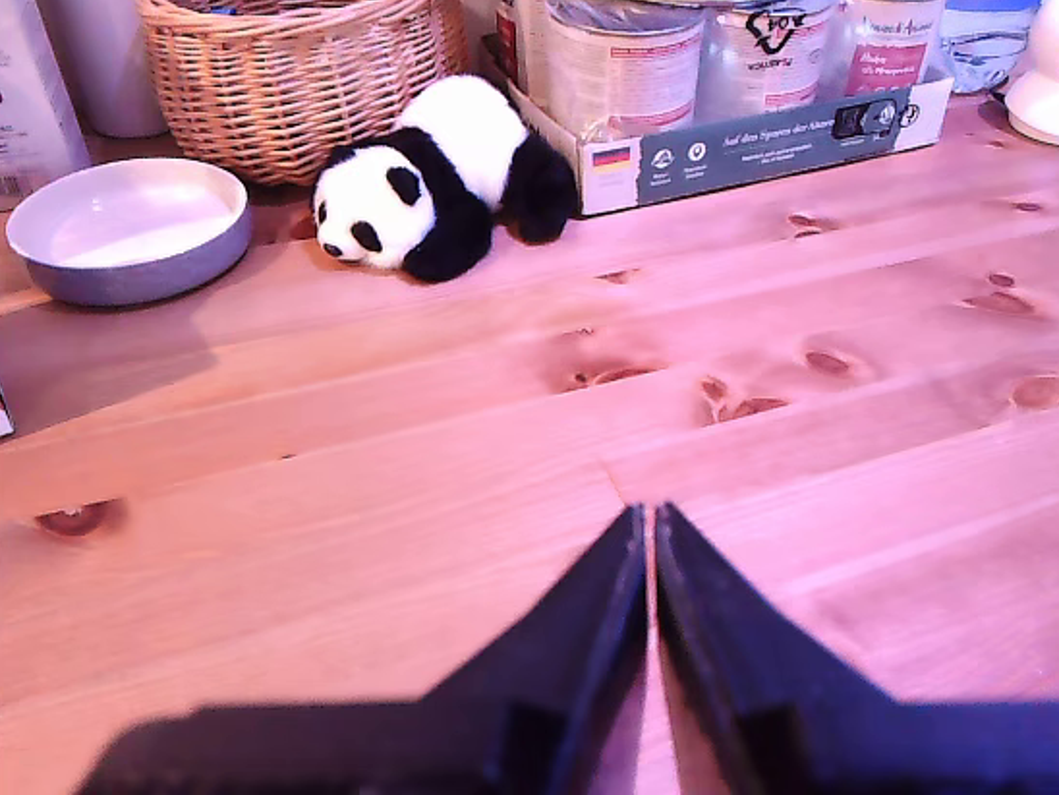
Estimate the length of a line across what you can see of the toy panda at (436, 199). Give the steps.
Actual span ≈ 14.5 cm
Endpoints: (344, 262), (534, 134)
Span in the image = √((534 − 344)² + (262 − 134)²) = 229 px
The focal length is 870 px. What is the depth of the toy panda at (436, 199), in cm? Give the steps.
Depth = focal length × actual span ÷ span in the image = 870 × 14.5 ÷ 229 = 55.1 cm
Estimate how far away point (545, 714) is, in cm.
6.9
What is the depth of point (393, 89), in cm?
56.0
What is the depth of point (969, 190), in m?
0.631
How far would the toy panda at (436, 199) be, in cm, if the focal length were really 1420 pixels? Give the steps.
Depth = focal length × actual span ÷ span in the image = 1420 × 14.5 ÷ 229 = 89.9 cm
